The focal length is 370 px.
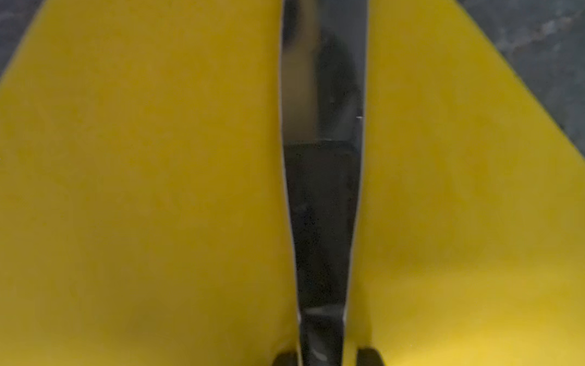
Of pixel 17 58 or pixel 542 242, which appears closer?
pixel 17 58

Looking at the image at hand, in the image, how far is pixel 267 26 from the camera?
2.60 inches

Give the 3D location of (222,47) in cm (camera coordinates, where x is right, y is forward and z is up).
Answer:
(-1.2, 6.7, 2.3)

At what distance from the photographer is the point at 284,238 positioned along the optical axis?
3.23 inches

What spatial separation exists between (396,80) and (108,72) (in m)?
0.05

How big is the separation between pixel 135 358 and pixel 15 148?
0.166 feet

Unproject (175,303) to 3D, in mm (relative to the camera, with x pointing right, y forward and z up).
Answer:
(-26, 86, -25)

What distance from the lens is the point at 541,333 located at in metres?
0.10

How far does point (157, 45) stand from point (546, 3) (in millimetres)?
76

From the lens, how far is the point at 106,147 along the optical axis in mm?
72

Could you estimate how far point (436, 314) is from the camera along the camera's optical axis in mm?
95

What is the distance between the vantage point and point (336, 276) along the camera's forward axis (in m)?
0.09

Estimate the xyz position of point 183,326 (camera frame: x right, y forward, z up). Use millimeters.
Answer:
(-25, 89, -31)

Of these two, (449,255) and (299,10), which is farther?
(449,255)

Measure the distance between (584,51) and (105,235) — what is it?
4.23 inches

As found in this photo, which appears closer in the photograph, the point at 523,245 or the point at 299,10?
the point at 299,10

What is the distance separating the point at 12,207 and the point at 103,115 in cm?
2.5

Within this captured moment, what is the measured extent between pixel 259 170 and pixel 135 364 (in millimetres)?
54

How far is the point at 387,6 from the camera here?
6.6 centimetres

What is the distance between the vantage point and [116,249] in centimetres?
8.0

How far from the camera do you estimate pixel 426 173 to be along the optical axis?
79 millimetres
